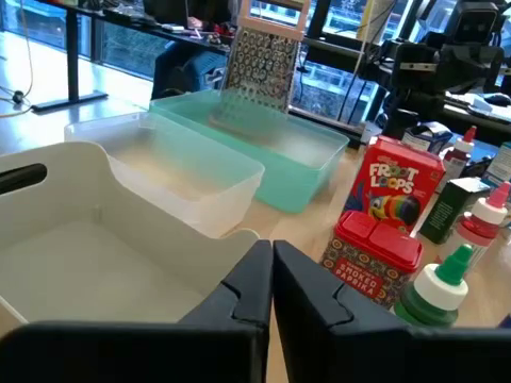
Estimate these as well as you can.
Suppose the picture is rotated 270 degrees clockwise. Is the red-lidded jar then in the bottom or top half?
top
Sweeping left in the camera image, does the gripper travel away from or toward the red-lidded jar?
away from
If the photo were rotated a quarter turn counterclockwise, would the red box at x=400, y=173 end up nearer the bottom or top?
top
